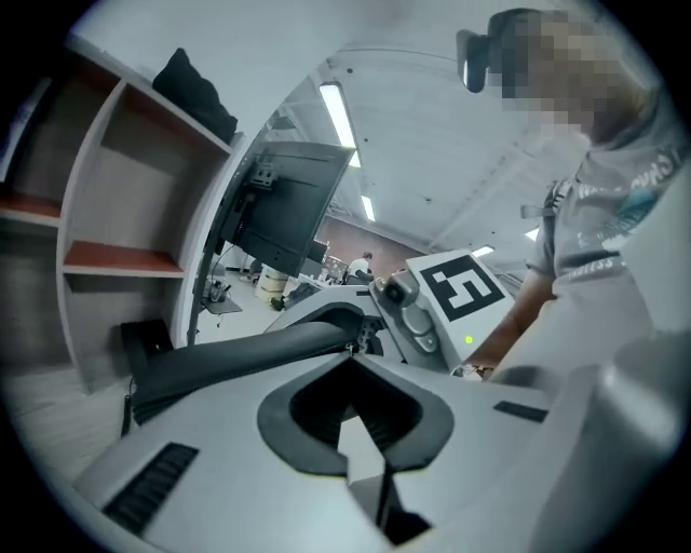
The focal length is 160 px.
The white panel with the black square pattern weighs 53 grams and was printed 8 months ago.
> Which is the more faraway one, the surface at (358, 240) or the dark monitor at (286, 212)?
I think the surface at (358, 240).
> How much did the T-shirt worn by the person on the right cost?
I can't tell what the T-shirt cost from the photo.
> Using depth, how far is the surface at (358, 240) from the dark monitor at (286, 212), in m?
The distance is about 4.12 m.
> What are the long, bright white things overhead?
Ceiling lights
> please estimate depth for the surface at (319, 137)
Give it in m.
2.11 m or so.
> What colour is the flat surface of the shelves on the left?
The shelf surfaces are a reddish-orange colour.
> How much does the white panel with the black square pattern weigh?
It weighs 53 grams.
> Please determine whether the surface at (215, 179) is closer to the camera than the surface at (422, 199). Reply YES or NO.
YES
